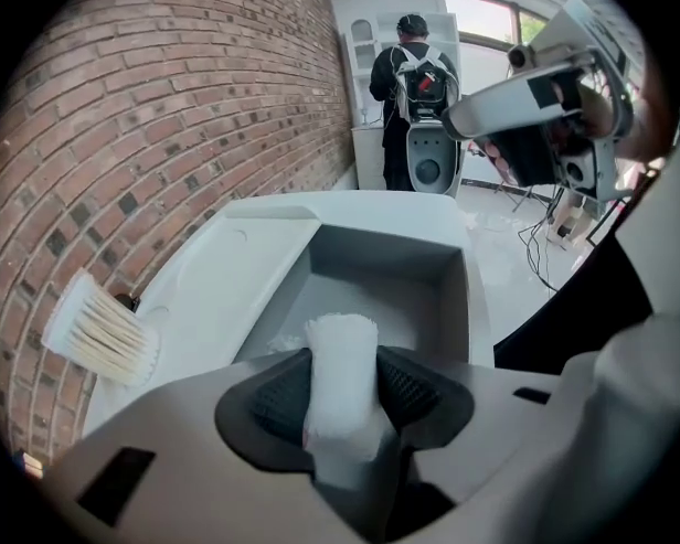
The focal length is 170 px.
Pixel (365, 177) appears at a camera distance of 1517 millimetres.
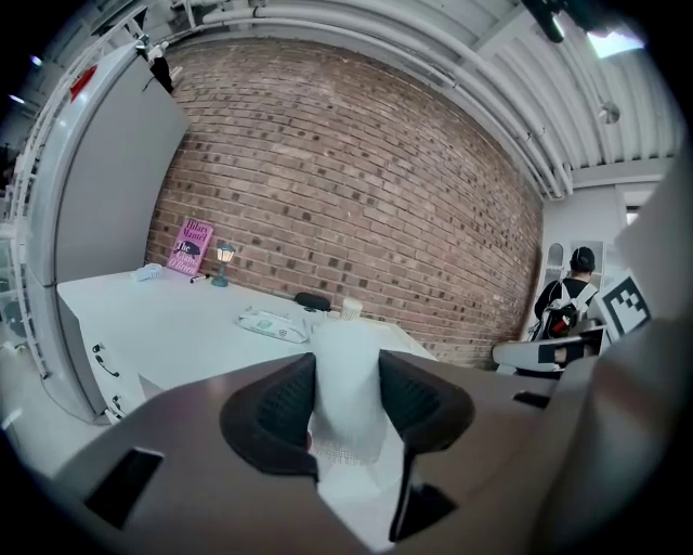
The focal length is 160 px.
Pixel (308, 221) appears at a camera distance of 733 millimetres.
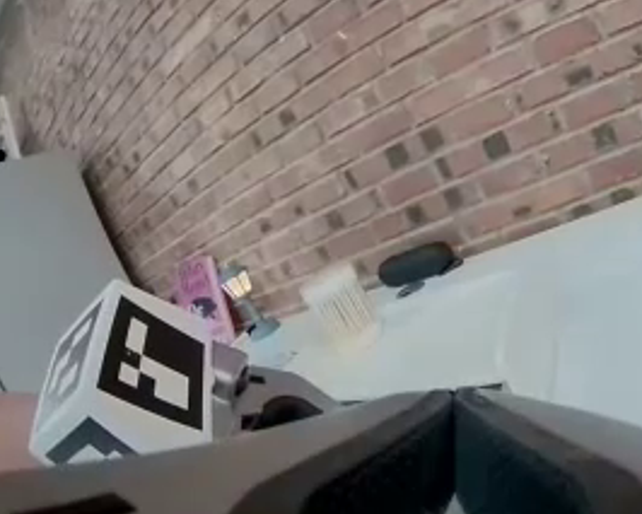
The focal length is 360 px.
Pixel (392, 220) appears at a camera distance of 709 millimetres.
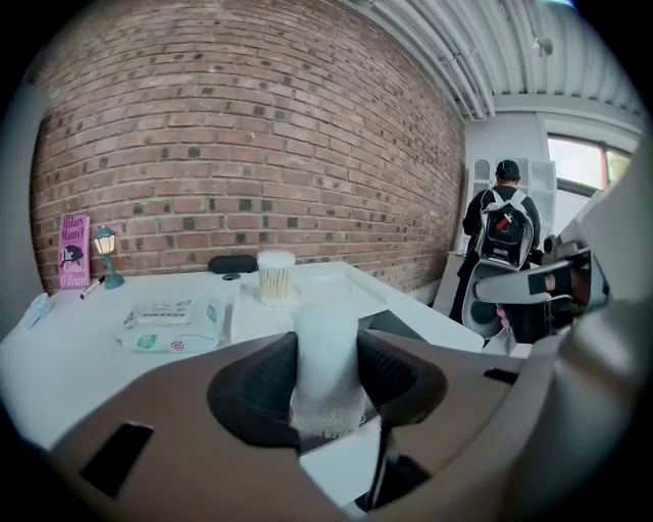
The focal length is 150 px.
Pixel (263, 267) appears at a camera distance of 204 millimetres.
